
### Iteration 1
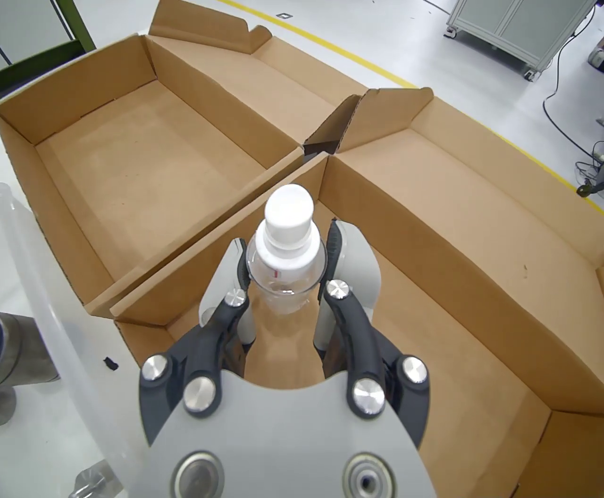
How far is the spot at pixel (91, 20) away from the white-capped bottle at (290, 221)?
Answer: 314.6 cm
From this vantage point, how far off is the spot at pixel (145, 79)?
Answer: 33.3 cm
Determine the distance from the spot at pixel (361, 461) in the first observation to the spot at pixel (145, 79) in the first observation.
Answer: 47.9 cm

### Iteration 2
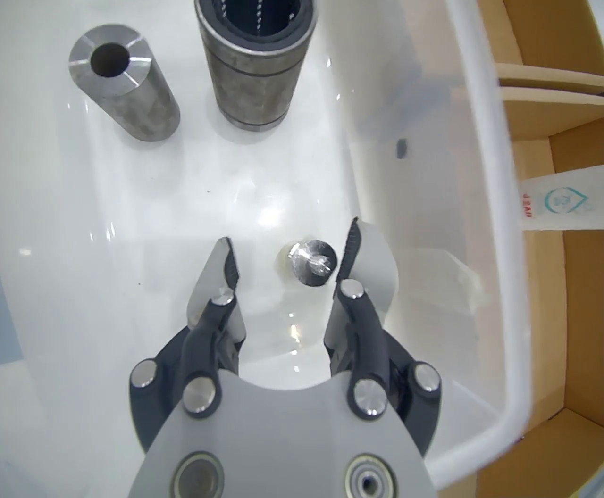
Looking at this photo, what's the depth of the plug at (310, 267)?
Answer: 12.1 cm

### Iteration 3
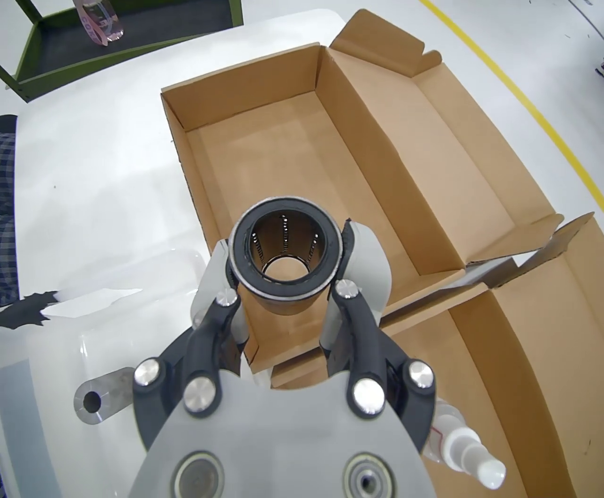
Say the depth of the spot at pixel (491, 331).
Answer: 20.3 cm
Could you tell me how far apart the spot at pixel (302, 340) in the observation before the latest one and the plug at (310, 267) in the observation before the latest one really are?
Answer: 7.2 cm
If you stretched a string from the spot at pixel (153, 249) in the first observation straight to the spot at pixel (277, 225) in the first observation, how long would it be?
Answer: 20.3 cm
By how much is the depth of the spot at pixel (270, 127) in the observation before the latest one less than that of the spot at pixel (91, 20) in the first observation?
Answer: 161.8 cm
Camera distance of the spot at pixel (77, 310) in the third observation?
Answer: 19.7 cm
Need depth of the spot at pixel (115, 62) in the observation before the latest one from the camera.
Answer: 9.9 cm
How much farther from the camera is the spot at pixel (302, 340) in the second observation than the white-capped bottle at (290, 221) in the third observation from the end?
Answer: 8.4 cm
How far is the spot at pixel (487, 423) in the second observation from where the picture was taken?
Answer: 8.4 cm
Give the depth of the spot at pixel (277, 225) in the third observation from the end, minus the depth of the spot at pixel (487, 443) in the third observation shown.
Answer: -13.2 cm
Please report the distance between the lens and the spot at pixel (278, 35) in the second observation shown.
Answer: 8.7 cm
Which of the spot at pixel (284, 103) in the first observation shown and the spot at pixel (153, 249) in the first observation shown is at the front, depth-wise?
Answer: the spot at pixel (153, 249) in the first observation shown
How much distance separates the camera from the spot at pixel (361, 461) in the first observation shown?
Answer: 4.5 cm
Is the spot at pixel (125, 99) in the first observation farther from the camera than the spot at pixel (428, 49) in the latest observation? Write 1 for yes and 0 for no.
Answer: 0
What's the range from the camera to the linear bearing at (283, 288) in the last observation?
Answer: 10.0 cm
